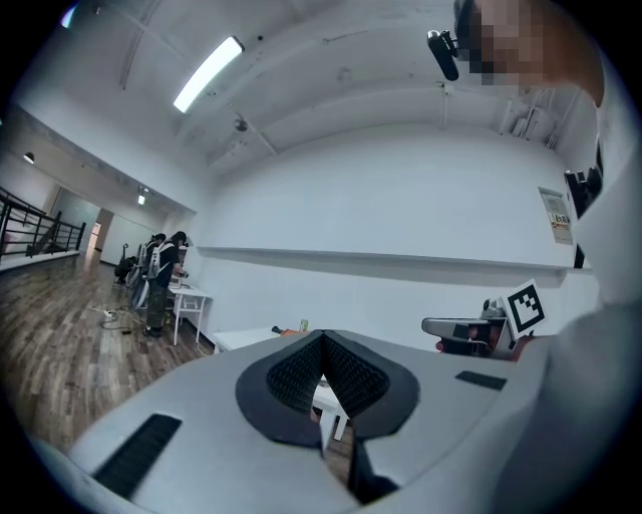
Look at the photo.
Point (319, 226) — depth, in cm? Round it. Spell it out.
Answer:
One hundred thirty-one centimetres.
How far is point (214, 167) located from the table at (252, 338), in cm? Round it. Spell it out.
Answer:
Three hundred twenty-six centimetres.
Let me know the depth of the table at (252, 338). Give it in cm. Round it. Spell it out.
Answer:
Eighty-six centimetres.
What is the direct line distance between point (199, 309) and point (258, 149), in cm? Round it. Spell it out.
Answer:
Two hundred fifty-seven centimetres.
